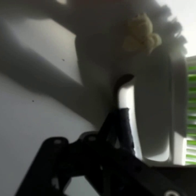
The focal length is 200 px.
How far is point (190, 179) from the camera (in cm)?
8.8
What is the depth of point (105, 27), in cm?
13.0
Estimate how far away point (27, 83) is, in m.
0.142
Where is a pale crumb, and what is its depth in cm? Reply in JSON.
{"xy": [142, 35], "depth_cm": 12.7}
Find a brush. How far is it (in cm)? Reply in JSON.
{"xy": [154, 109], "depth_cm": 15.4}
